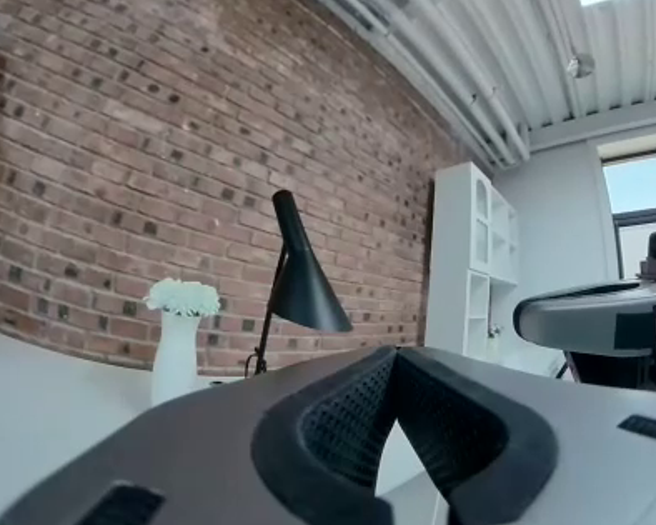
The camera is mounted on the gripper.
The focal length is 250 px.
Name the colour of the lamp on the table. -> The lamp is black.
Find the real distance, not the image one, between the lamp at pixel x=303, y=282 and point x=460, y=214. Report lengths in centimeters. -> 122.1
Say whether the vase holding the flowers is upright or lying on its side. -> The vase is standing upright.
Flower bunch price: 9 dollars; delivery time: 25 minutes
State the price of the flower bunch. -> The flower bunch costs 9 dollars.
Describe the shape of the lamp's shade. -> The lamp's shade is shaped like a cone.
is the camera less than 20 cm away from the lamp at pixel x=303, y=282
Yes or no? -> No
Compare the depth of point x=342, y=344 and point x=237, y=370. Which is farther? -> point x=342, y=344
